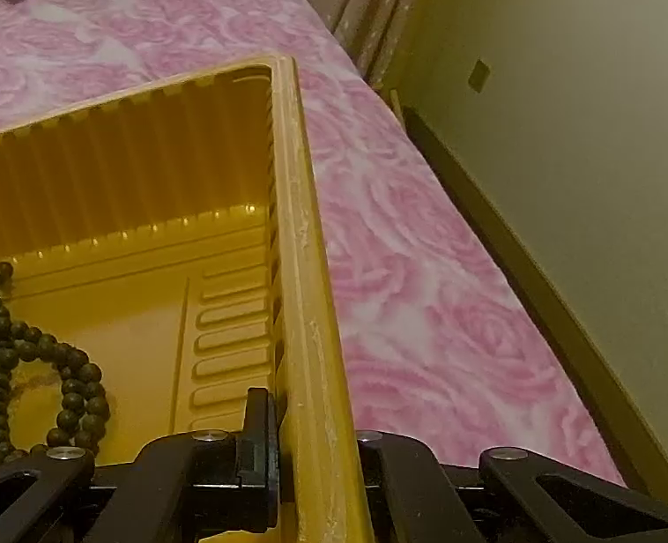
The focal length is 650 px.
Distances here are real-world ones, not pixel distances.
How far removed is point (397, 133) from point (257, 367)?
17.84 inches

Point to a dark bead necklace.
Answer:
[2,353]

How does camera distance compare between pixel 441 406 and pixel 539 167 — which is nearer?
pixel 441 406

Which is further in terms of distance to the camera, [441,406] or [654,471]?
[654,471]

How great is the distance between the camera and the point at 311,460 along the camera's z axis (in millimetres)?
105

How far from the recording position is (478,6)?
6.356 feet

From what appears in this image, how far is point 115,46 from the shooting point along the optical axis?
61.8 cm

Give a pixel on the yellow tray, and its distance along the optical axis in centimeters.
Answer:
[107, 133], 29.2 centimeters

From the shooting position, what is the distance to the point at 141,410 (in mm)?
214

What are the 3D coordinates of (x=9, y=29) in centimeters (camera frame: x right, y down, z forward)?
(-33.3, -25.0, 58.7)

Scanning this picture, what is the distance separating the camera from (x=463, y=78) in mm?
2004

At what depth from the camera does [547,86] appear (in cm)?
163.8

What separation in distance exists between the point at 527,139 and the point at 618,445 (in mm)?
841

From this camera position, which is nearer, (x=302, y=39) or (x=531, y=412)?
(x=531, y=412)

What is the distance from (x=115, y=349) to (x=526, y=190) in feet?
5.246

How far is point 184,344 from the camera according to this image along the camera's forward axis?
0.238 metres

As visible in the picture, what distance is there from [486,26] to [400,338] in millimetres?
1784

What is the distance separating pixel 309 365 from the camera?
12.3cm

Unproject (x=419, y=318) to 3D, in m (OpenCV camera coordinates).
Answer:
(0.051, 0.028, 0.395)
